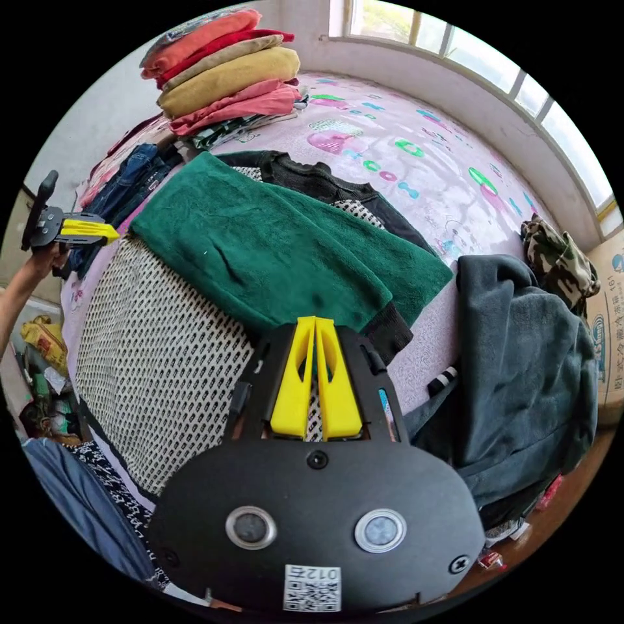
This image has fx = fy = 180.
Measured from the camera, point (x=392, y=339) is 0.240 m away.
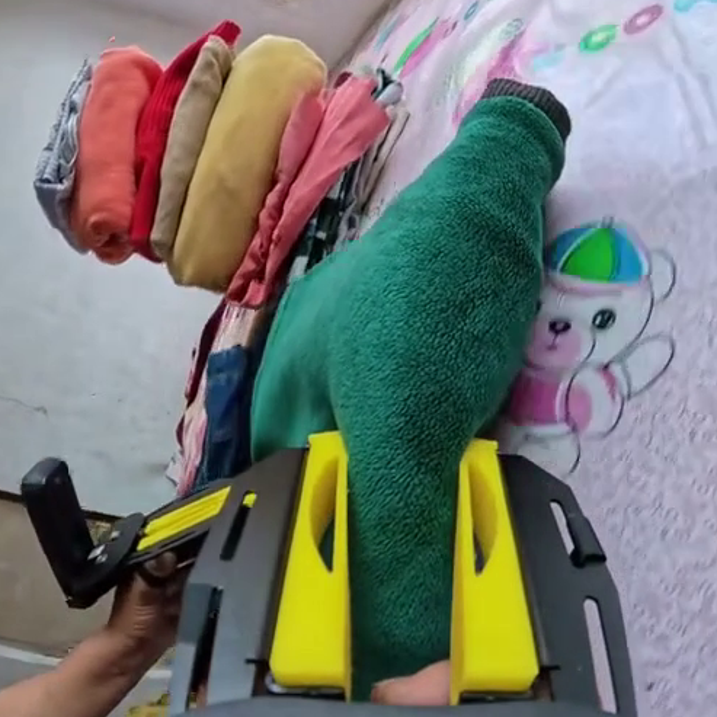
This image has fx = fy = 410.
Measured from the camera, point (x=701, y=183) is 0.174 m away.
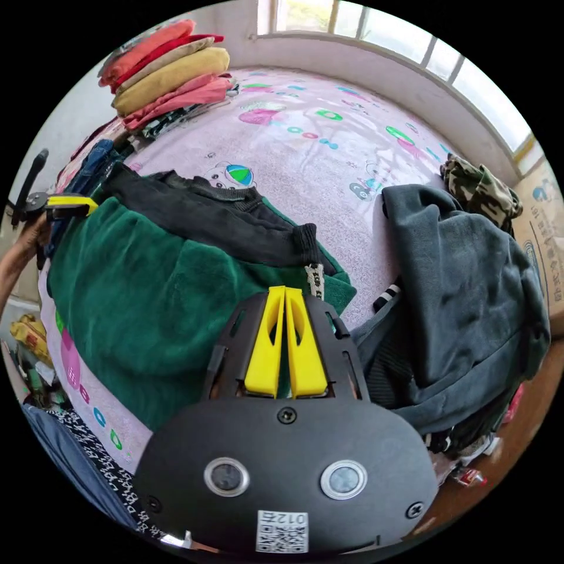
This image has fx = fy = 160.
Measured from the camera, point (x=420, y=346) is 0.201 m away.
